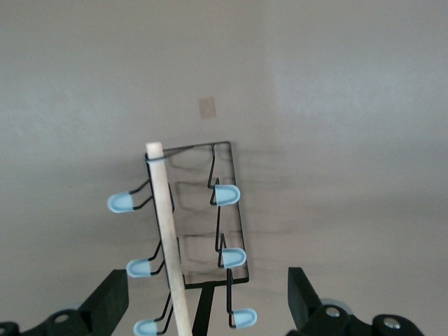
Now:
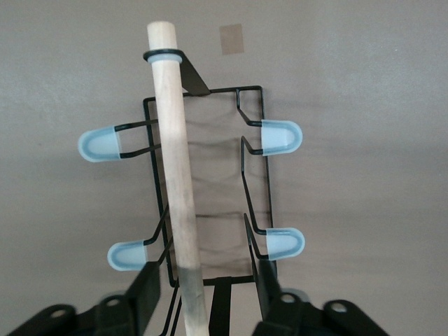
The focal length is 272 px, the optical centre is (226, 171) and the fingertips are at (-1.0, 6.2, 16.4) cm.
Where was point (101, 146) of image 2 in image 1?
[121, 203]
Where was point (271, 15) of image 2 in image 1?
[235, 90]
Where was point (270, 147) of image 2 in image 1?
[221, 200]
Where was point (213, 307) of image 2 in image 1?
[199, 305]
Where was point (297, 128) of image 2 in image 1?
[236, 189]
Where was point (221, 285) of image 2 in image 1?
[207, 288]
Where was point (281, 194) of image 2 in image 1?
[249, 217]
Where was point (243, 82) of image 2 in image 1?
[217, 137]
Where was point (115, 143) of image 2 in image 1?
[130, 201]
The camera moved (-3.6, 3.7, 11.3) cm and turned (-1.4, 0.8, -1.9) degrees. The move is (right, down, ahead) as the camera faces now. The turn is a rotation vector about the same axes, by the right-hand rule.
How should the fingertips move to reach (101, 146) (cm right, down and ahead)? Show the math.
Match in image 1: (121, 203)
Lens distortion: small
Without the rotation = (121, 203) rotated by (1.4, -0.8, 1.9) degrees = (116, 193)
Disparity in y = 193 - 146 = 47 px
Pixels from centre = 193 - 171 = 22 px
Depth = (focal length × move down - pixels from centre × move ahead) / disparity = (272 × 3.7 - 22 × 11.3) / 47 = (1006.4 - 248.6) / 47 = 757.8 / 47 = 16.1 cm
Right of the camera = (x - centre x) × depth / focal length = (101 - 226) × 16.1 / 272 = -7.4 cm
Down from the camera = (y - centre y) × depth / focal length = (146 - 171) × 16.1 / 272 = -1.5 cm
From the fingertips = (right, down, depth) - fingertips = (-7.4, -1.5, 16.1) - (-1.0, 6.2, 16.4) = (-6.4, -7.7, -0.3) cm
Is that point where the fingertips would close? no
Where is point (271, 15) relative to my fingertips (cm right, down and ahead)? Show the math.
Match in image 1: (235, 90)
Lens distortion: small
Without the rotation = (235, 90) rotated by (1.4, -0.8, 1.9) degrees = (234, 83)
Disparity in y = 83 - 15 = 68 px
Pixels from centre = 83 - 171 = -88 px
Depth = (focal length × move down - pixels from centre × move ahead) / disparity = (272 × 3.7 - (-88) × 11.3) / 68 = (1006.4 - (-994.4)) / 68 = 2000.8 / 68 = 29.4 cm
Right of the camera ≈ 5.0 cm
Down from the camera ≈ -17.0 cm
From the fingertips = (right, down, depth) - fingertips = (5.0, -17.0, 29.4) - (-1.0, 6.2, 16.4) = (6.0, -23.2, 13.0) cm
Is that point where the fingertips would close? no
